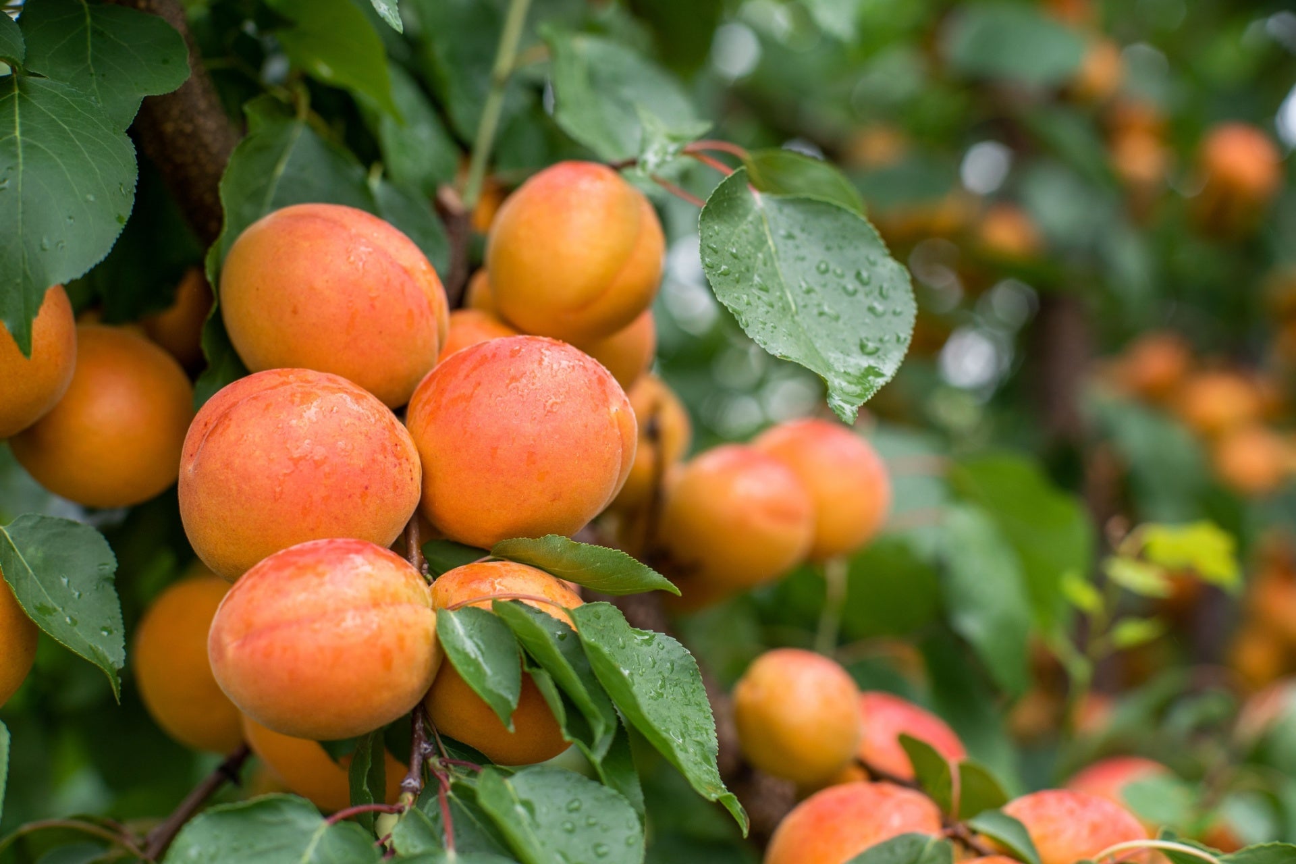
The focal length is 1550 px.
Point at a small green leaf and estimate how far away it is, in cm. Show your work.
Position in the image: (584, 565)
Endpoints: (497, 543), (678, 588)
Size in pixels = sqrt((678 - 497)**2 + (588 - 543)**2) = 187 px
Physical size ~ 3.8 cm
Distance = focal length * physical size / size in pixels = 1550 * 3.8 / 187 = 31.5 cm
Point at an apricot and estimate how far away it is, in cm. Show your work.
Position in the image: (291, 468)
Endpoints: (180, 489), (414, 447)
Size in pixels = sqrt((414 - 180)**2 + (489 - 447)**2) = 238 px
Physical size ~ 4.6 cm
Distance = focal length * physical size / size in pixels = 1550 * 4.6 / 238 = 30.0 cm
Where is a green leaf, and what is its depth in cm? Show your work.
Position in the image: (810, 285)
Endpoints: (714, 192), (893, 370)
Size in pixels = sqrt((893 - 714)**2 + (370 - 192)**2) = 252 px
Physical size ~ 5.6 cm
Distance = focal length * physical size / size in pixels = 1550 * 5.6 / 252 = 34.4 cm
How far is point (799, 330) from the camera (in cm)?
33.3
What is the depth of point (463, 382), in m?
0.320
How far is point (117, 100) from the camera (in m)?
0.335
